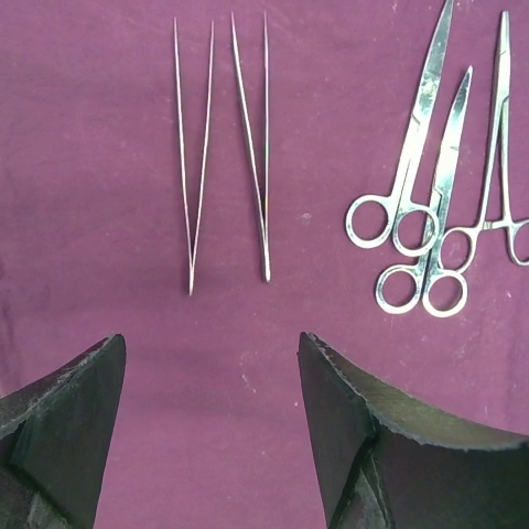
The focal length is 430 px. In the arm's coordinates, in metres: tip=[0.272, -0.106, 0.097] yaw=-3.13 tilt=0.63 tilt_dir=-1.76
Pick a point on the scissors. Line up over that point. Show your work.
Scissors: at (397, 204)
Where the gripper would land: (196, 281)
Gap right in the image ≈ 0.110 m
Gap up in the image ≈ 0.039 m
Image right, in the arm's axes = (cos(yaw), sin(yaw)) = (cos(-3.13), sin(-3.13)) = (-1.000, -0.012)
Image up, in the arm's axes = (-sin(yaw), cos(yaw)) = (0.012, -1.000)
Move = gap right * image right + gap up * image up = 0.110 * (-1.000, -0.012) + 0.039 * (0.012, -1.000) = (-0.110, -0.040) m
Target = tip + move = (0.272, -0.106) + (-0.110, -0.040) = (0.162, -0.146) m
Length of the move = sqrt((-0.110)^2 + (-0.040)^2) = 0.117 m
Lined up before moving (within 0.02 m)? 0.117 >= 0.02, so no
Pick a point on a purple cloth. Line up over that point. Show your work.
Purple cloth: at (58, 87)
Where the gripper would land: (196, 281)
Gap right in the image ≈ -0.061 m
Gap up in the image ≈ 0.094 m
Image right, in the arm's axes = (cos(yaw), sin(yaw)) = (cos(-3.13), sin(-3.13)) = (-1.000, -0.012)
Image up, in the arm's axes = (-sin(yaw), cos(yaw)) = (0.012, -1.000)
Move = gap right * image right + gap up * image up = -0.061 * (-1.000, -0.012) + 0.094 * (0.012, -1.000) = (0.062, -0.093) m
Target = tip + move = (0.272, -0.106) + (0.062, -0.093) = (0.334, -0.199) m
Length of the move = sqrt(0.062^2 + (-0.093)^2) = 0.112 m
Lined up before moving (within 0.02 m)? 0.112 >= 0.02, so no
